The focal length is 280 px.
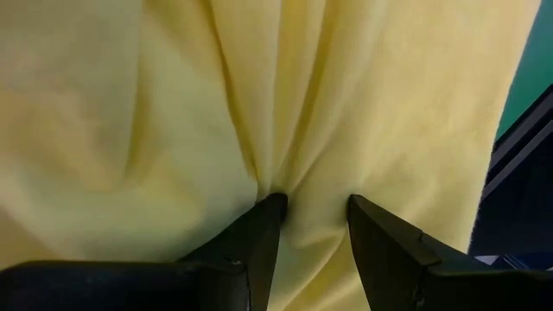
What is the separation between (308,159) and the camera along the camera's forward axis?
0.10m

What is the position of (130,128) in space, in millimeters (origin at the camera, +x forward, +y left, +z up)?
(81, 43, 9)

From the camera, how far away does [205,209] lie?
3.61 inches

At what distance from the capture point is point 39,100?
7.2cm

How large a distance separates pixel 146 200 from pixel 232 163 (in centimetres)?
2.9

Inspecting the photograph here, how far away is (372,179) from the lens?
11.0cm

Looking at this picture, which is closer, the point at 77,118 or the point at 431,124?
the point at 77,118

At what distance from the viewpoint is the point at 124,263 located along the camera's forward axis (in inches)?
1.41

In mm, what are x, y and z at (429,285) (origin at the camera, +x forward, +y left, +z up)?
(54, -29, -25)

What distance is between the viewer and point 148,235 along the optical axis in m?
0.09

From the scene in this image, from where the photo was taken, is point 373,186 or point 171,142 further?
point 373,186

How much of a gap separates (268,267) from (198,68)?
6.2cm

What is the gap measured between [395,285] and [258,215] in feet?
0.13

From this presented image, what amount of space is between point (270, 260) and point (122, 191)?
0.05 m

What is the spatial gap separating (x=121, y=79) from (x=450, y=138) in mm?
122

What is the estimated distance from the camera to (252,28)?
8.0 centimetres

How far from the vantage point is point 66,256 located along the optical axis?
0.268ft

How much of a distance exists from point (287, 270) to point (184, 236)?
0.04m

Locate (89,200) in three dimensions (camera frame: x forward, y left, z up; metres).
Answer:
(0.083, 0.056, -0.013)

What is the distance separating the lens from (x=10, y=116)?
7.1 centimetres

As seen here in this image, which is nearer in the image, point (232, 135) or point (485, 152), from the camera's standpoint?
point (232, 135)
